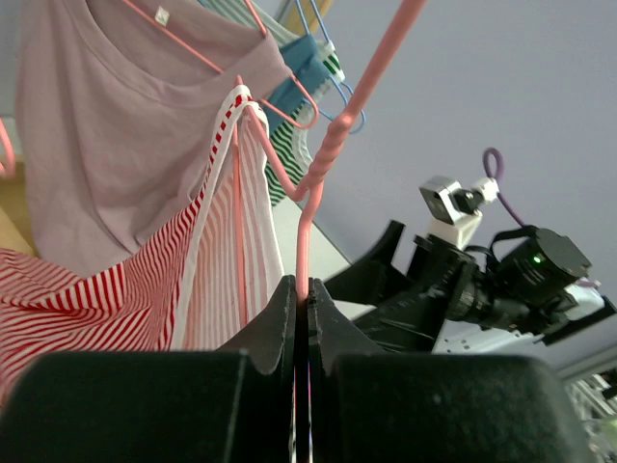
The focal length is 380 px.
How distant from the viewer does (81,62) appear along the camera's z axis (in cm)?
42.6

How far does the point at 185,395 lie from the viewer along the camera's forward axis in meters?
0.032

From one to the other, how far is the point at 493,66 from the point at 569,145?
0.674ft

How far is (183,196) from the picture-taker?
1.584 feet

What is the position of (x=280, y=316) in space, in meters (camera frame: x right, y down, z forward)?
(-0.008, 0.021, 0.098)

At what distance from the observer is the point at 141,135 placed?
467 mm

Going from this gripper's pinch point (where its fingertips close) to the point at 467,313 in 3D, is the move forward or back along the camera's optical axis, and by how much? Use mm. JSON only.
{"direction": "forward", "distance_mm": 207}

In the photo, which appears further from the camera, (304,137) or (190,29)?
(304,137)

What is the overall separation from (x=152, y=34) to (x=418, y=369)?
477 millimetres

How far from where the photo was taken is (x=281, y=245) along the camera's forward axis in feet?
2.727

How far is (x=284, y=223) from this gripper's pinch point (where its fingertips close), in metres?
0.742

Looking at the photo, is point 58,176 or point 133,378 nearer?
point 133,378

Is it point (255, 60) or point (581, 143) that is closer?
point (255, 60)

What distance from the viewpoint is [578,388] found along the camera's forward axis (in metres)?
1.136

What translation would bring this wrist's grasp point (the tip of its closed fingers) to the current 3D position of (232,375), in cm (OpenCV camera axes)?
(-0.5, -0.7, -11.6)

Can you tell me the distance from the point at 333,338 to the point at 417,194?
83.2 centimetres

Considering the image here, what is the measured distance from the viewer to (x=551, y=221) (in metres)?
0.737

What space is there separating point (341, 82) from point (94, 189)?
36.8 cm

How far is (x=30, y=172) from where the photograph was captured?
0.490 metres

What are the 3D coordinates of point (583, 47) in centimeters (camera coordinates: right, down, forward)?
(46.9, -32.1, 63.7)

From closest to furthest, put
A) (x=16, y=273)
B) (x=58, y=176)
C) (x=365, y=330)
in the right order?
(x=365, y=330), (x=16, y=273), (x=58, y=176)

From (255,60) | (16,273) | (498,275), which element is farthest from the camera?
(16,273)

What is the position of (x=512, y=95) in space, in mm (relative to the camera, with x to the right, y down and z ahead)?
(388, -268, 712)

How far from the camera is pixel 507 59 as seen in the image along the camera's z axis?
0.700 meters

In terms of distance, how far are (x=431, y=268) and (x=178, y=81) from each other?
1.144 feet

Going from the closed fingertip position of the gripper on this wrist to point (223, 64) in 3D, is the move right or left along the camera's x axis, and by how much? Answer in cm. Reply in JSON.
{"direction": "left", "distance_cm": 9.4}

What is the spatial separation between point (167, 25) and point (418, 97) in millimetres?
569
